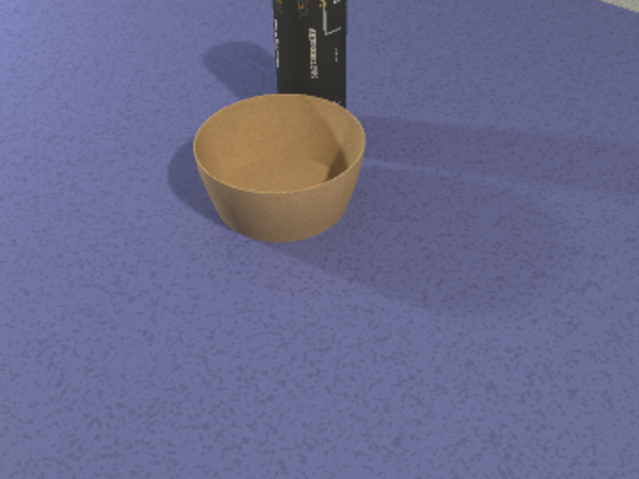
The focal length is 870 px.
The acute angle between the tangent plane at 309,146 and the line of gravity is 16°.
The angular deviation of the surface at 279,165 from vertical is 88°.
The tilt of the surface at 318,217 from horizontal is 75°.
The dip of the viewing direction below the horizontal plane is 41°.
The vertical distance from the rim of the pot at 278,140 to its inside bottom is 4.9 centimetres.
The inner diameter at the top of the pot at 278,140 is 11.6 centimetres.
